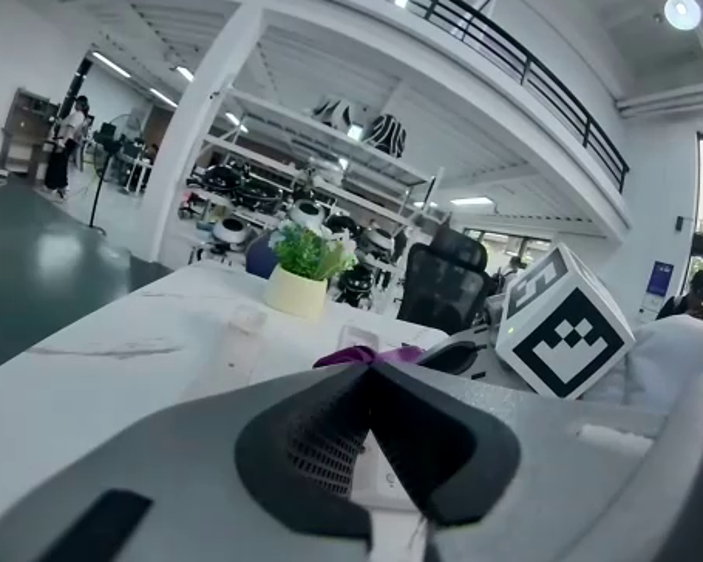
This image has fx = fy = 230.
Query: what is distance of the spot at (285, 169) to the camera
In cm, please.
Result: ~163.6 cm
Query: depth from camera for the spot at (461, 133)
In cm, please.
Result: ~242.5 cm
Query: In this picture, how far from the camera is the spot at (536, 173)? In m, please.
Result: ~2.184 m
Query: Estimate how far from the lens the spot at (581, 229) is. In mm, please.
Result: ~2737 mm
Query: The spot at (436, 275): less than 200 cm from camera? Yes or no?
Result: yes
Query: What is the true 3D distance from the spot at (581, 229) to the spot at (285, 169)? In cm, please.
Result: ~441.3 cm
